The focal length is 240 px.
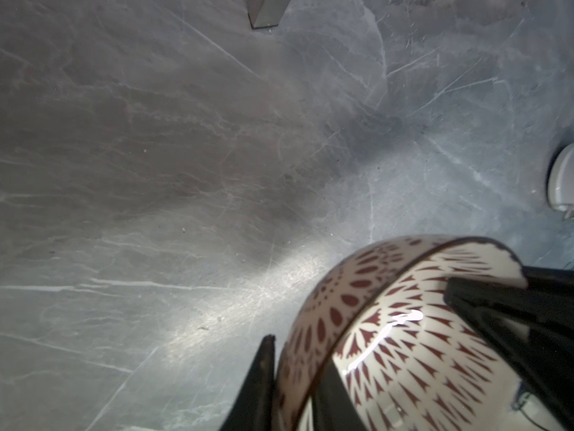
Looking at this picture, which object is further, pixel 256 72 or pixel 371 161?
pixel 371 161

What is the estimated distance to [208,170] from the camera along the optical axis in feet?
0.55

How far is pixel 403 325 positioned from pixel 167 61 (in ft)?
0.66

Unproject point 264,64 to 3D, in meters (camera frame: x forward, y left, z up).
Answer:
(0.171, 0.015, 0.101)

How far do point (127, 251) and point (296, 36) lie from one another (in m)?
0.18

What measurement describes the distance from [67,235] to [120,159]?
0.166 ft

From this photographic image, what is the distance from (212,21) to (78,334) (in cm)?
20.3

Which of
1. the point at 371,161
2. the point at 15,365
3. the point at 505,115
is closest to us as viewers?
the point at 15,365

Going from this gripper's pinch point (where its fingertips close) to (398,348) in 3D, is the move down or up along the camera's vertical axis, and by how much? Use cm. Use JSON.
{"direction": "down", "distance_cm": 1.9}

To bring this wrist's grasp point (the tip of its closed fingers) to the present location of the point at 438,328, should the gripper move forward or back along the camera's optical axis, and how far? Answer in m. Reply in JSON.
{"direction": "forward", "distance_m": 0.027}

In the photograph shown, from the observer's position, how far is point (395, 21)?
0.20 metres

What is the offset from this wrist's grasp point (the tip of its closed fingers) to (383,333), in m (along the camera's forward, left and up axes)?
(0.035, -0.049, -0.011)

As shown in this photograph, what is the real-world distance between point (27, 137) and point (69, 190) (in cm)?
3.1

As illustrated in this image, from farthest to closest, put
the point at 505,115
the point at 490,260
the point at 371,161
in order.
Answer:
the point at 505,115, the point at 371,161, the point at 490,260

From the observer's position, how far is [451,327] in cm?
12.0

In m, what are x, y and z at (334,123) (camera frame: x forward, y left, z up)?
(0.196, -0.039, 0.071)

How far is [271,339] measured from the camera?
93 mm

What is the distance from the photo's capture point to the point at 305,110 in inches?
7.31

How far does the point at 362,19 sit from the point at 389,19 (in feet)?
0.09

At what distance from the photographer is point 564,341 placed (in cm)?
7.9

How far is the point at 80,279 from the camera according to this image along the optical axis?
0.496ft

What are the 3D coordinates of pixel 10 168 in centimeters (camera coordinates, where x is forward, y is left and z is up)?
(13.3, 14.8, 2.4)

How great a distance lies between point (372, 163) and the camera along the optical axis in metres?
0.21

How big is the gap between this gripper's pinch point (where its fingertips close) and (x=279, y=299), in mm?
106

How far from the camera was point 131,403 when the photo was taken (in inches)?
6.74

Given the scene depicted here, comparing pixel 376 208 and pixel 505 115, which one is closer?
pixel 376 208
